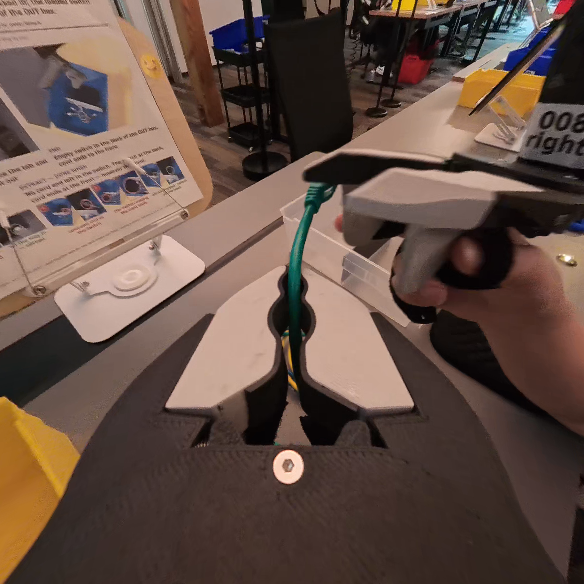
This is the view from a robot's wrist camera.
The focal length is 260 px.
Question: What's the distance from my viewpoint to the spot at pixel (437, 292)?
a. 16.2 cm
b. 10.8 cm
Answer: a

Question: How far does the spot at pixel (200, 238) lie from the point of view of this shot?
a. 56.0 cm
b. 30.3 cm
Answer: a

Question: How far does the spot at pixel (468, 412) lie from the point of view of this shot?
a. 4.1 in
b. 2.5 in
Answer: b

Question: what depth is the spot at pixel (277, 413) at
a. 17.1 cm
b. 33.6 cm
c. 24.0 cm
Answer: b

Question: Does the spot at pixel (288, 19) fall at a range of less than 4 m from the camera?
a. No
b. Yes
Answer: b

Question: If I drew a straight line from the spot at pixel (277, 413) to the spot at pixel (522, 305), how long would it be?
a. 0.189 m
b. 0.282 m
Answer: b

